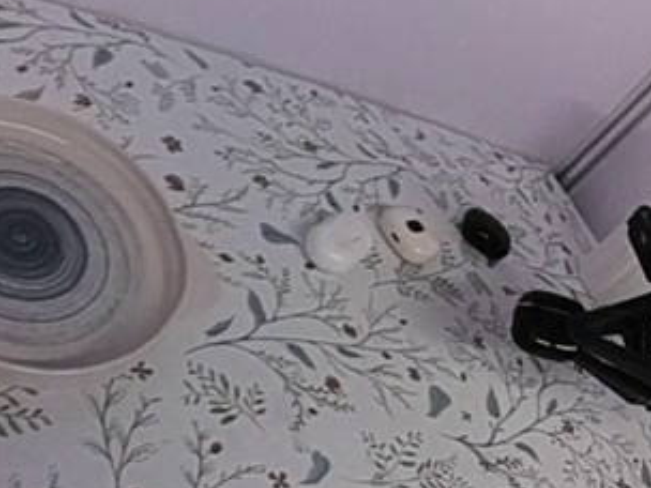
Range to point (356, 41)? Answer in cm. Leave out the unit.
68.8

Range to point (294, 478)? Answer in cm. Leave out the unit.
38.1

Range to point (161, 144)? Answer in cm. Leave out the unit.
50.2

Range to point (371, 446)? Answer in cm. Leave out the unit.
43.1

Range to point (279, 93)? Answer in cm. Leave out the unit.
65.2

Range to point (16, 204)? Answer in cm. Leave out the unit.
37.5

What depth would a depth sensor at the camera report for point (491, 441)? Answer in cm. Leave out the unit.
49.8

